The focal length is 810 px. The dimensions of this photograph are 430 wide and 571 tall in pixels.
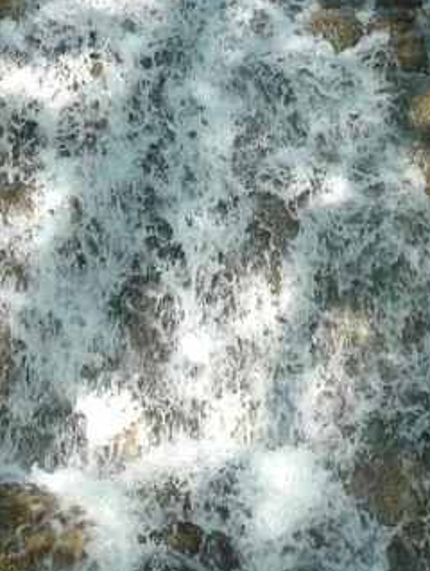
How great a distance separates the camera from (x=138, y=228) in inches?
294

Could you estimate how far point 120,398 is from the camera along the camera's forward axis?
6.49 m

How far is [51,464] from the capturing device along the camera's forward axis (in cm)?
615

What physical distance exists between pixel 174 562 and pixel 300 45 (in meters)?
5.75

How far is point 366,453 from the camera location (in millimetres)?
5729

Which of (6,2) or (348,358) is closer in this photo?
(348,358)

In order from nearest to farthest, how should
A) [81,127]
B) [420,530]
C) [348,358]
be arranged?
[420,530]
[348,358]
[81,127]

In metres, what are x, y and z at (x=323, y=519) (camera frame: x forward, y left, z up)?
(5.43, -0.75, -1.61)

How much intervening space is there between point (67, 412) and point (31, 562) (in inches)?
66.6

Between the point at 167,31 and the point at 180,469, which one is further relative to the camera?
the point at 167,31

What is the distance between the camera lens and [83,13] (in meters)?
9.21

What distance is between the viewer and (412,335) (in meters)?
6.48

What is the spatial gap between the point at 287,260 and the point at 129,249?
4.68 ft

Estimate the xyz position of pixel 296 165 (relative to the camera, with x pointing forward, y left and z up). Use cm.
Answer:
(769, -76, 110)

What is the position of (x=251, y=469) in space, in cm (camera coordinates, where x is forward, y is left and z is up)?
(574, -27, -134)

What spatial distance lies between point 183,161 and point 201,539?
12.9 feet

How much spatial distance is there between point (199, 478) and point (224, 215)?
2668mm

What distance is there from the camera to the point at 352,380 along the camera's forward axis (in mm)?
6245

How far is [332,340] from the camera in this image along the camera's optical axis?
651 cm

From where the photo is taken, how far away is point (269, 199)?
7.40m

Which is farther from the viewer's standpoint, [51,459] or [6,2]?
[6,2]

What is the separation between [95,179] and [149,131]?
0.80 meters

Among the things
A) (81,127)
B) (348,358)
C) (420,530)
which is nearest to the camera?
(420,530)
